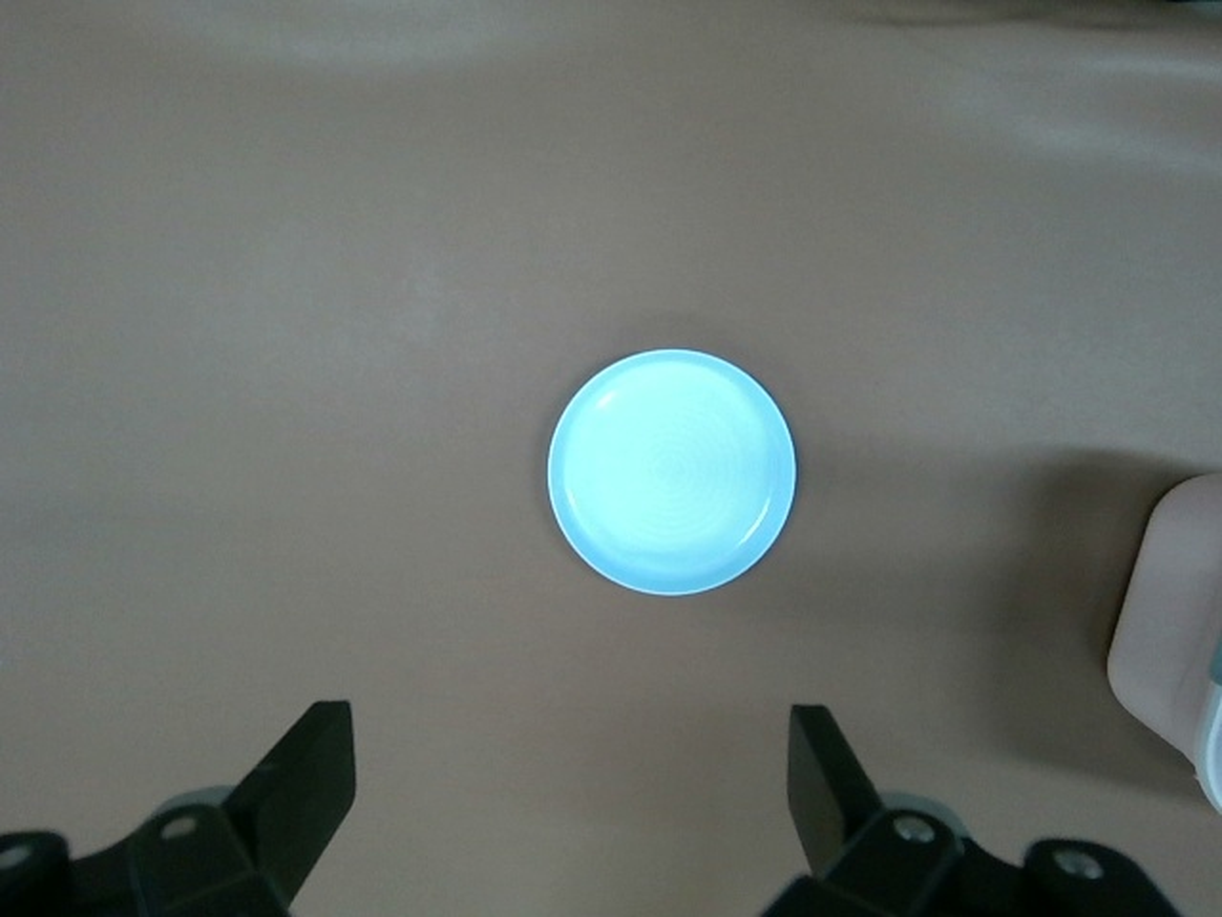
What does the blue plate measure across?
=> 7.4 inches
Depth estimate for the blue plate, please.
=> 22.5 inches
